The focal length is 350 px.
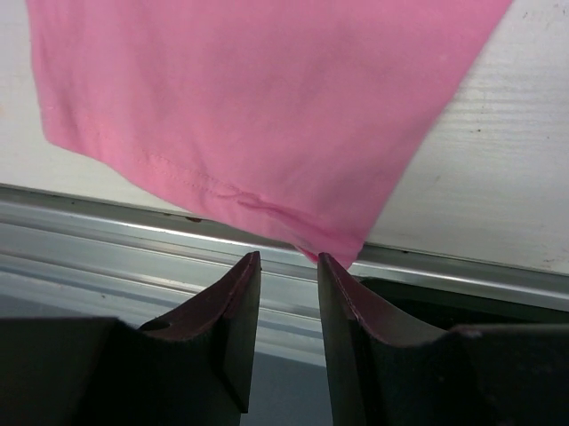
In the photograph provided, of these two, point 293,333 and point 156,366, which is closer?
point 156,366

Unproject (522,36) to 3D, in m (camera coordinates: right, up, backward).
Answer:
(0.079, 0.063, -0.119)

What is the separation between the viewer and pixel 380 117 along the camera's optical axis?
0.142 metres

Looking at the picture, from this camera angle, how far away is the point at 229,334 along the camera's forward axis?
7.9 centimetres

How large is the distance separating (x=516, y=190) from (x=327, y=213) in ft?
0.266

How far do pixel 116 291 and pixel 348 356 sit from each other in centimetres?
21.1

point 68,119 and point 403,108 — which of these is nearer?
point 403,108

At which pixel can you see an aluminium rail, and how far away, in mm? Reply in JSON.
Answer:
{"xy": [107, 240], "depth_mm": 215}

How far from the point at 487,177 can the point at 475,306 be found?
0.227 ft

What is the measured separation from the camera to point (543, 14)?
11.5 cm

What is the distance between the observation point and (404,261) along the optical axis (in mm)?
177

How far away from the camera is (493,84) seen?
0.128 meters

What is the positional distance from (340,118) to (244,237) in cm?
8.4

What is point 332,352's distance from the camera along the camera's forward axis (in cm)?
10.1

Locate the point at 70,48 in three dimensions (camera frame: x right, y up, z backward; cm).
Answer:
(-10.0, 7.7, -15.6)

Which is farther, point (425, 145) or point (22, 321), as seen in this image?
point (425, 145)

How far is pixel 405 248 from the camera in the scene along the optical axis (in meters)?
0.173

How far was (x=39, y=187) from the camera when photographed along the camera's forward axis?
8.15 inches
